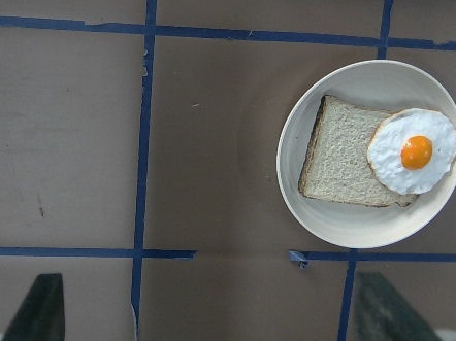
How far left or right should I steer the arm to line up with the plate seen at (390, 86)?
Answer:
From here, 0.214 m right.
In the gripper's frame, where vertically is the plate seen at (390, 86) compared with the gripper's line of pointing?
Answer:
The plate seen at (390, 86) is 0.049 m up.
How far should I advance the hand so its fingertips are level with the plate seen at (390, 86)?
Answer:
Roughly 0.342 m ahead of the tips.
